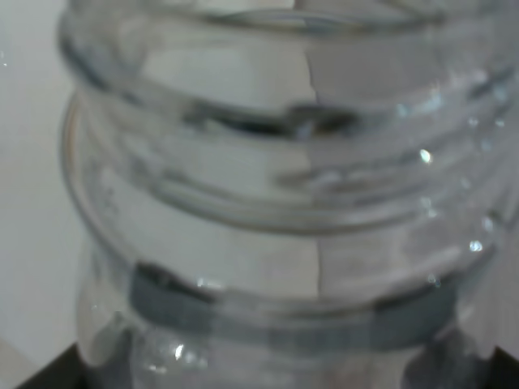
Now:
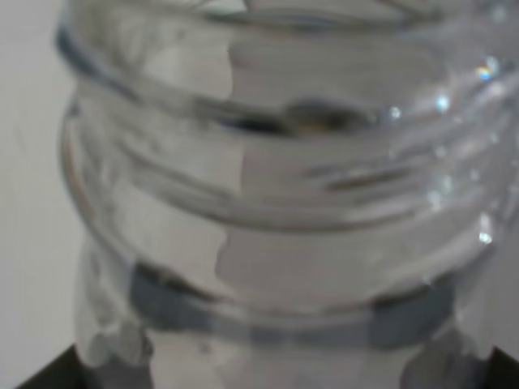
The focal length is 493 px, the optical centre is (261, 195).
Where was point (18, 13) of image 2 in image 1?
out of view
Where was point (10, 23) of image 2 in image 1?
out of view
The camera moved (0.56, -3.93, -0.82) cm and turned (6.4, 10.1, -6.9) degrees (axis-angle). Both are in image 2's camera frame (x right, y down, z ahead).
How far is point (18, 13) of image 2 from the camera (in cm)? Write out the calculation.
Same point in image 1: out of view, so can't triangulate
Estimated depth ≈ 29.2 cm
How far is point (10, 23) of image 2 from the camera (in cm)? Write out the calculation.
Same point in image 1: out of view, so can't triangulate
Estimated depth ≈ 28.8 cm
